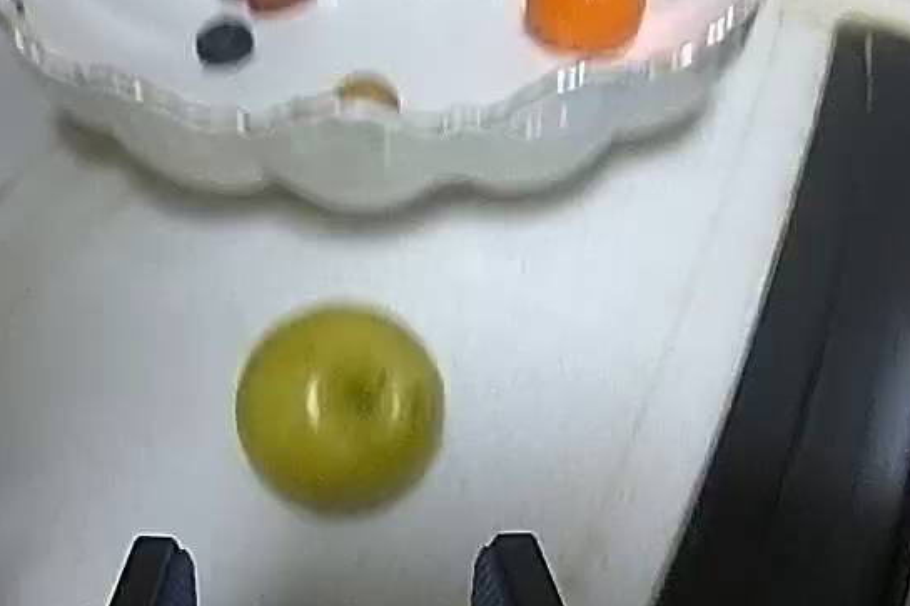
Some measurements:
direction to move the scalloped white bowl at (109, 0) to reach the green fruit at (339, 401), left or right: right
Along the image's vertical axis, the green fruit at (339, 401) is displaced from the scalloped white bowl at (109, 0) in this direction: down.
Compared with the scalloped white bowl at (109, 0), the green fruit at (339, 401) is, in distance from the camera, closer.
